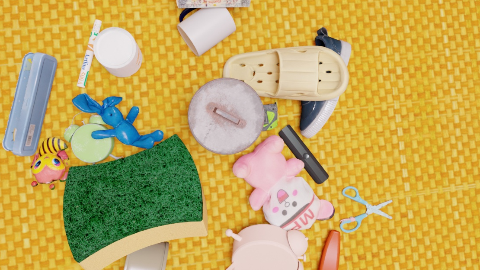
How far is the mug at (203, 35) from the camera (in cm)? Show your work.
Edge pixels: (185, 42), (229, 12)
Actual size across the line of sight: about 11.2 cm
Size in the image = sqrt((229 - 185)^2 + (42 - 12)^2) = 53 px
Focal length: about 400 px
Distance = focal length * actual size / size in the image = 400 * 11.2 / 53 = 84.5 cm
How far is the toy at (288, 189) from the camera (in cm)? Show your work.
Edge pixels: (255, 148), (309, 228)
Actual size across the line of sight: about 20.1 cm
Size in the image = sqrt((309 - 255)^2 + (228 - 148)^2) = 97 px
Distance = focal length * actual size / size in the image = 400 * 20.1 / 97 = 82.9 cm
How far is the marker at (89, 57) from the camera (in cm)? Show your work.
Edge pixels: (98, 19), (80, 87)
Actual size across the line of sight: about 14.7 cm
Size in the image = sqrt((98 - 80)^2 + (87 - 19)^2) = 70 px
Distance = focal length * actual size / size in the image = 400 * 14.7 / 70 = 84.0 cm
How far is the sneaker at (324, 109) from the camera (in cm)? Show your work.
Edge pixels: (325, 28), (302, 135)
Actual size across the line of sight: about 23.3 cm
Size in the image = sqrt((325 - 302)^2 + (135 - 28)^2) = 109 px
Distance = focal length * actual size / size in the image = 400 * 23.3 / 109 = 85.5 cm
